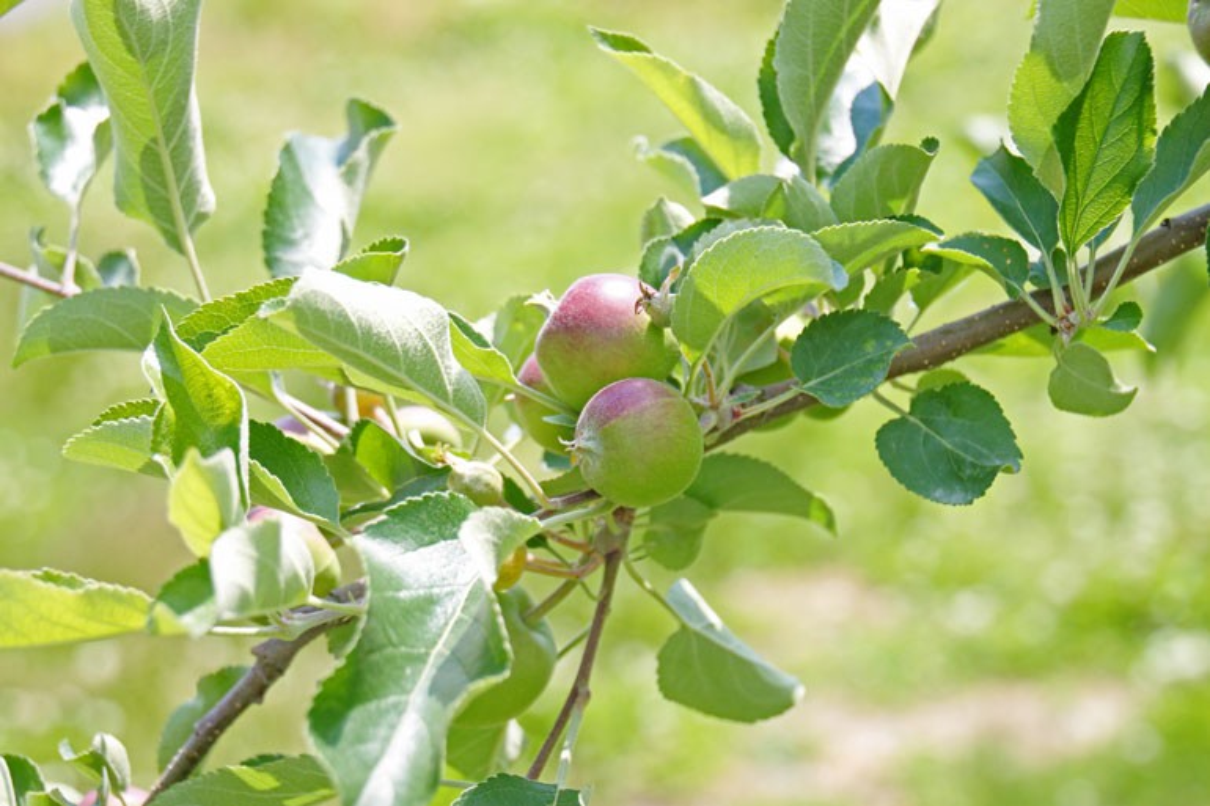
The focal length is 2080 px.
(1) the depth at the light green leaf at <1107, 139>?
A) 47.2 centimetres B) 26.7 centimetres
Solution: A
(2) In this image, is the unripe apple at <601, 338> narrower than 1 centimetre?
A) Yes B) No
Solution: B
